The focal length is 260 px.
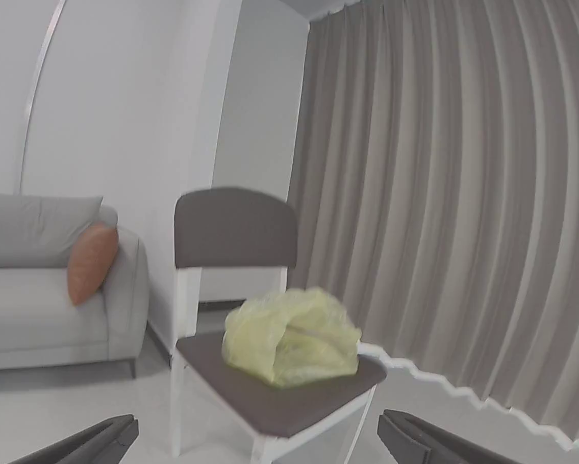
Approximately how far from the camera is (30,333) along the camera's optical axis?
604 millimetres

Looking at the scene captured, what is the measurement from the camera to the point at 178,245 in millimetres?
569

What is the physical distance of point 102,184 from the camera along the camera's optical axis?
4.668ft

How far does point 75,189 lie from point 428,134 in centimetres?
219.7

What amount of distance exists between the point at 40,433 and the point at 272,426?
83.4cm

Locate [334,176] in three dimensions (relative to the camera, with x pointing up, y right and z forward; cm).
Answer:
(44.1, 36.1, 213.6)

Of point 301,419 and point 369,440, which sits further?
point 369,440

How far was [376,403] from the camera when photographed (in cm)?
106.4

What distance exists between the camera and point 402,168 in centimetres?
173.3

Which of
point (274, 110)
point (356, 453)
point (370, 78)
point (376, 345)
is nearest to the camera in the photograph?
point (356, 453)

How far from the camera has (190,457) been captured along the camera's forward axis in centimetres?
58.3

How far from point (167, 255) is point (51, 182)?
941mm

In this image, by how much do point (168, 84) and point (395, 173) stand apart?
1.499 metres

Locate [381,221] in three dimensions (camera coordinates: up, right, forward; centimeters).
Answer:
(8.3, 63.3, 182.0)

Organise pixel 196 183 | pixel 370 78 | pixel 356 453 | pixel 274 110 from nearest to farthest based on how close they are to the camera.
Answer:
pixel 356 453, pixel 196 183, pixel 370 78, pixel 274 110

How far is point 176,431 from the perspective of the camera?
582 mm

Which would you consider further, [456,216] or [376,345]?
[376,345]

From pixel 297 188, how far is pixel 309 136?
1.576 feet

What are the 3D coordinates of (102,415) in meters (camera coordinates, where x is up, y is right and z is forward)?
(-0.625, -0.651, 0.635)

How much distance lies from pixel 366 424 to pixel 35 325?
4.414 feet

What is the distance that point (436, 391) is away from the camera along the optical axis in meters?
1.240

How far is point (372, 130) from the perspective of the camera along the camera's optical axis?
6.253 feet
